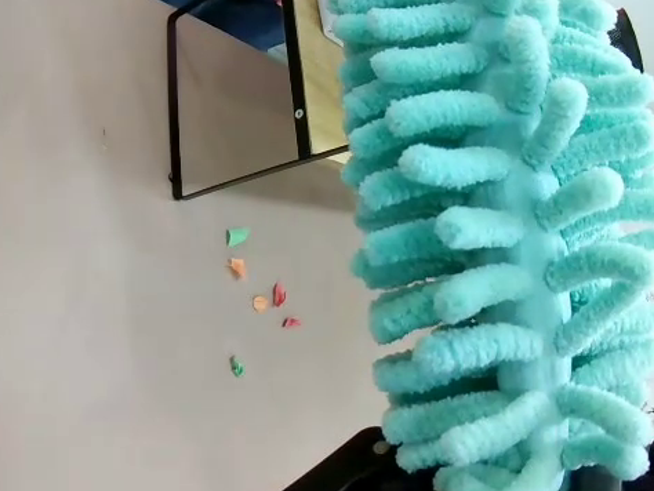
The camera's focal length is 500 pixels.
Looking through the camera, the spot at pixel (18, 472) is about 312 mm away.
From where the picture was taken, the spot at pixel (75, 323) is about 420 mm away.
The spot at pixel (40, 367) lies at a distance from the spot at pixel (75, 323) of about 61 mm.
The depth at the spot at pixel (39, 346) is 373 mm.
The spot at pixel (55, 255) lies at a distance from the spot at pixel (39, 346) of about 88 mm.
The distance from the camera to the spot at pixel (55, 255) exceeds that to the spot at pixel (39, 422) by 65 mm.
In this image, the depth of the spot at pixel (11, 363) is roughly 339 mm.
In camera coordinates, the spot at pixel (40, 367) has a depth of 368 mm.
